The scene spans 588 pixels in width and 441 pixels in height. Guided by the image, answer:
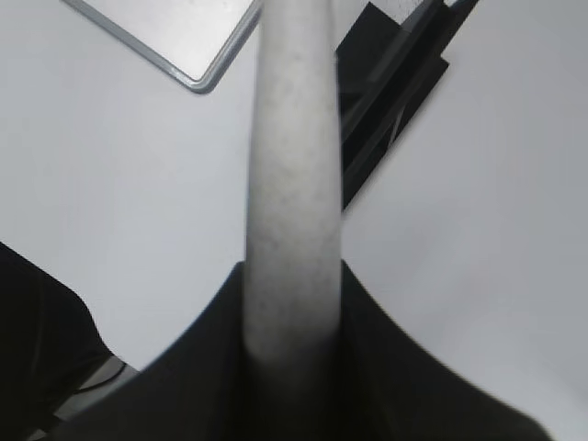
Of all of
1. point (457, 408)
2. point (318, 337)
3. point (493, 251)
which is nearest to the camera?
point (457, 408)

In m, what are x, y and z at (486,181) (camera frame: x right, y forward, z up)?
(0.154, 0.367, 0.018)

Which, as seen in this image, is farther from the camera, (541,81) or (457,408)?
(541,81)

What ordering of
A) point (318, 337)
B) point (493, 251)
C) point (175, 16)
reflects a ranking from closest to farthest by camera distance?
point (318, 337)
point (175, 16)
point (493, 251)

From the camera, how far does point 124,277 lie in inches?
14.38

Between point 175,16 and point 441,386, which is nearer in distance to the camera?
point 441,386

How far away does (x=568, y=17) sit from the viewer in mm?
353

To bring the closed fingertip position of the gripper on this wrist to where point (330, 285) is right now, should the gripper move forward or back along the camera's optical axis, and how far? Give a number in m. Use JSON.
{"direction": "back", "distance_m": 0.036}

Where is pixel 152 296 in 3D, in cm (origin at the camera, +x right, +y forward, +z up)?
(-11.6, 36.8, -7.6)

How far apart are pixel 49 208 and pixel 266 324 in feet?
1.093

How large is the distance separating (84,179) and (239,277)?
296 millimetres

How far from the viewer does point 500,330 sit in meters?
0.383

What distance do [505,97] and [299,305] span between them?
339 mm

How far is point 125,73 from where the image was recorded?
34.8 centimetres

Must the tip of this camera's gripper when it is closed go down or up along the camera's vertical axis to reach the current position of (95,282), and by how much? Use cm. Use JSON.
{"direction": "down", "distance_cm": 3.8}

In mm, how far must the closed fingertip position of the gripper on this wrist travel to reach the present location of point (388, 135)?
206

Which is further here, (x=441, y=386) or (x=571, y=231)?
(x=571, y=231)

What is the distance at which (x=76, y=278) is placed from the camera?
14.32 inches

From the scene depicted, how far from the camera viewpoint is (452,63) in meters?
0.355

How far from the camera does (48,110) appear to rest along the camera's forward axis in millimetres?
349

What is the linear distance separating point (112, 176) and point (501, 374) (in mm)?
361

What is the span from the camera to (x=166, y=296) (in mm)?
368

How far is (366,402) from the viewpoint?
0.210 feet

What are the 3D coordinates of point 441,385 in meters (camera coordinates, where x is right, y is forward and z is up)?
(0.022, 0.067, -0.027)

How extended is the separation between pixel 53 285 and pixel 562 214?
419 millimetres

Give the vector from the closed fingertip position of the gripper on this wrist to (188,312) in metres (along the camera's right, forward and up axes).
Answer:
(-0.087, 0.250, -0.064)

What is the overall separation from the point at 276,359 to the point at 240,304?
0.016 meters
